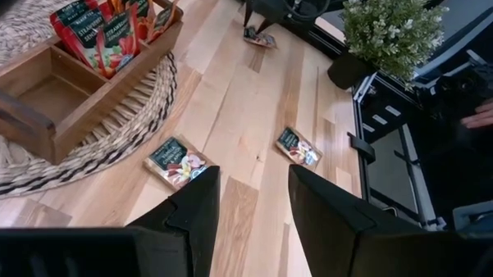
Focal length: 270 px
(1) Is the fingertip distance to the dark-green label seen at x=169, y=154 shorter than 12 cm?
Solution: nope
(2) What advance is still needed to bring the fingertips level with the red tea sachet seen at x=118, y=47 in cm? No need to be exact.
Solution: ~19 cm
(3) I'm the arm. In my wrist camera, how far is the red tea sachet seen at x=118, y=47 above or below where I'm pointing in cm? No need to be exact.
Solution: 4 cm up
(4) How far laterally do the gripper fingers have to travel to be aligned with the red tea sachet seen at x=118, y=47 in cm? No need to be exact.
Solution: 13 cm to the left
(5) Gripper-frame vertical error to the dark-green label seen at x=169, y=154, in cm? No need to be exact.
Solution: 8 cm down
